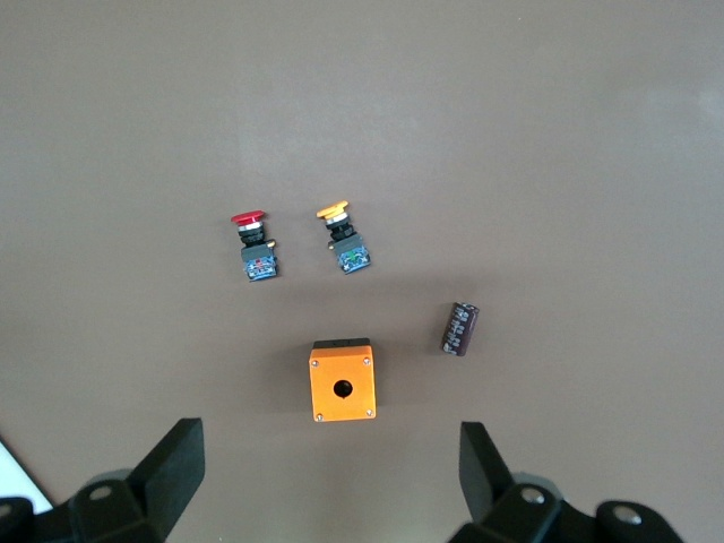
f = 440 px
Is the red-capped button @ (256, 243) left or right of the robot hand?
left
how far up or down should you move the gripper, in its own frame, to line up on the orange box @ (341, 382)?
down by 110 millimeters
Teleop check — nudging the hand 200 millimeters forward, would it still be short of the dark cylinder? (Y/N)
Y
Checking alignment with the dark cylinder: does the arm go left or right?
right
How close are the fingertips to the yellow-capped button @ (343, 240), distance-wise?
357 millimeters
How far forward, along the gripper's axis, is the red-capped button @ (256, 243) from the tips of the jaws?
354 millimeters
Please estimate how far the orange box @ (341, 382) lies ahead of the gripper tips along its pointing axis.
343 millimeters
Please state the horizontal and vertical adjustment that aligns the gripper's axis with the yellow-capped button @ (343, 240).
left by 11 millimeters, then up by 57 millimeters
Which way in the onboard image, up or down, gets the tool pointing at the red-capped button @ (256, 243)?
up
